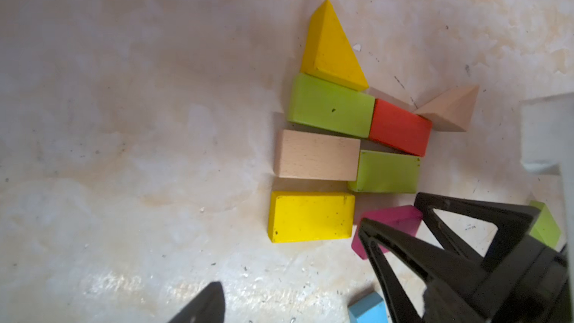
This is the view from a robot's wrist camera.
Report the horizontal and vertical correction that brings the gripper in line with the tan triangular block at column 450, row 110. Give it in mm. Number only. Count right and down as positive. +101, -25
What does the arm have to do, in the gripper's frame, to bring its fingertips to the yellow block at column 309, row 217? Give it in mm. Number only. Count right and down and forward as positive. -10, +28, +75
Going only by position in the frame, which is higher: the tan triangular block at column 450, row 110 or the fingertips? the tan triangular block at column 450, row 110
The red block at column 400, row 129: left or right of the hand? right
